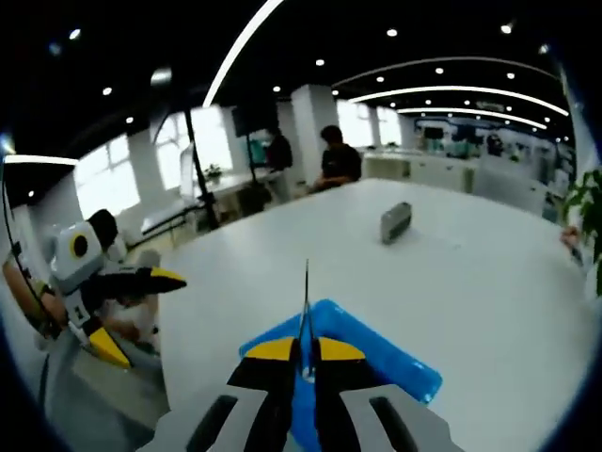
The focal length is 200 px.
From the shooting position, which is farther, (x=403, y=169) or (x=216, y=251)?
(x=403, y=169)

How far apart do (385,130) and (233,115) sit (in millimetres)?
5220

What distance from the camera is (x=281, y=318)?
0.284 metres

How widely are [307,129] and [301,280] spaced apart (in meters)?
3.829

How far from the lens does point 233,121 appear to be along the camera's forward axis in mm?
1663

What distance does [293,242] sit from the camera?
20.09 inches

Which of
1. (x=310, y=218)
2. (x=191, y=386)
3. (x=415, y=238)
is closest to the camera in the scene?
(x=191, y=386)

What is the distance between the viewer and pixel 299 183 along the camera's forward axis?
441.8cm

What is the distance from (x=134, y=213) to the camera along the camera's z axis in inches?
108.79

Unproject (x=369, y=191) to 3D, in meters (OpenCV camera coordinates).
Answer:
(0.300, -0.225, 0.862)

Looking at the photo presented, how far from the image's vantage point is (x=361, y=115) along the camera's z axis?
4628 mm

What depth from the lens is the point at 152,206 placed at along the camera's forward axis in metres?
2.954

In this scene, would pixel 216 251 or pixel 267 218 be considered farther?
pixel 267 218

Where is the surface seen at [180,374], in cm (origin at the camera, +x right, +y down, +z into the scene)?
(-17.5, 18.8, 19.3)

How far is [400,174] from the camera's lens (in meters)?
2.643

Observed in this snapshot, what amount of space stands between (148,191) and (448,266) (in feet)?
13.763

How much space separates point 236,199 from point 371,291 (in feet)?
8.244
